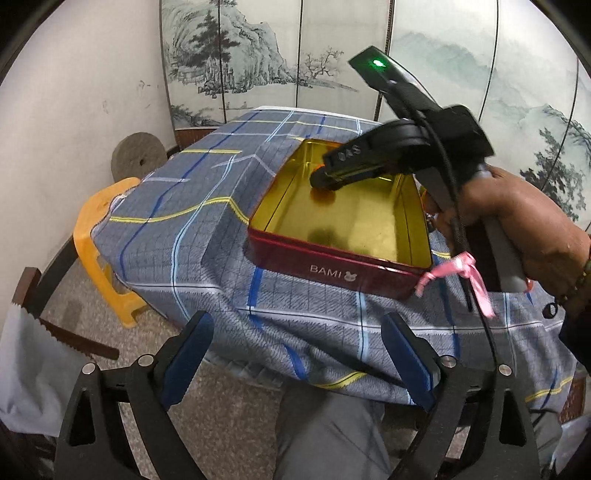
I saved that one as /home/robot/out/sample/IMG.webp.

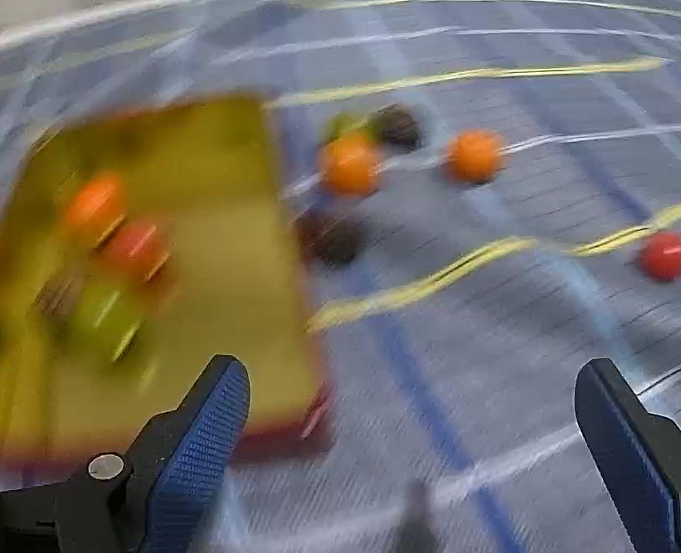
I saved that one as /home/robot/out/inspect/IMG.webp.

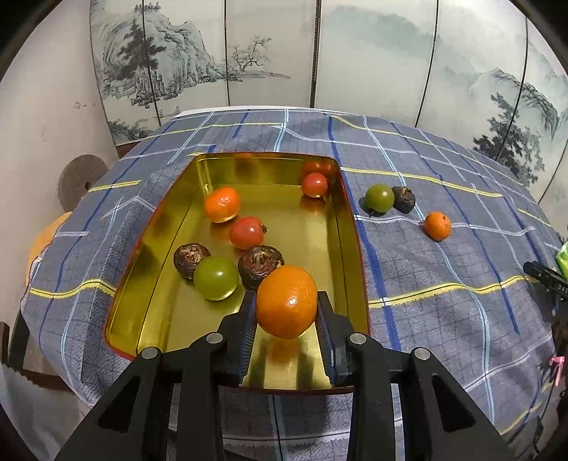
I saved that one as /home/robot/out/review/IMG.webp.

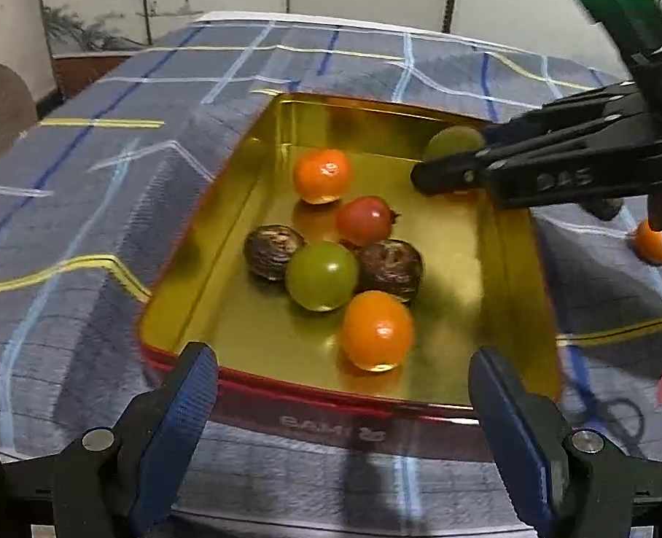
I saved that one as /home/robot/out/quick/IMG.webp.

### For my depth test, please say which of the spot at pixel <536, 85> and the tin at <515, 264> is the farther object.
The spot at pixel <536, 85> sits farther back.

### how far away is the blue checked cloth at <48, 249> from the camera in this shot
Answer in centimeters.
23.6 centimetres or so.

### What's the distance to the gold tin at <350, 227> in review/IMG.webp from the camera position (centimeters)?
Roughly 18.0 centimetres from the viewpoint.

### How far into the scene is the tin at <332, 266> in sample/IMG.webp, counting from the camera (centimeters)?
Estimated at 19.6 centimetres.

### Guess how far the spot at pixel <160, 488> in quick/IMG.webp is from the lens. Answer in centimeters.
7.5 centimetres or so.

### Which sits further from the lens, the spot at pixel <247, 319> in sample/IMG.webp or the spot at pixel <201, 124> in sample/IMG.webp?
The spot at pixel <201, 124> in sample/IMG.webp is deeper.

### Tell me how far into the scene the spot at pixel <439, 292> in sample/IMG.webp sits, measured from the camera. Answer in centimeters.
21.2 centimetres or so.

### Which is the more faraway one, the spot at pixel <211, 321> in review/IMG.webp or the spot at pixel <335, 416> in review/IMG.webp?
Probably the spot at pixel <211, 321> in review/IMG.webp.

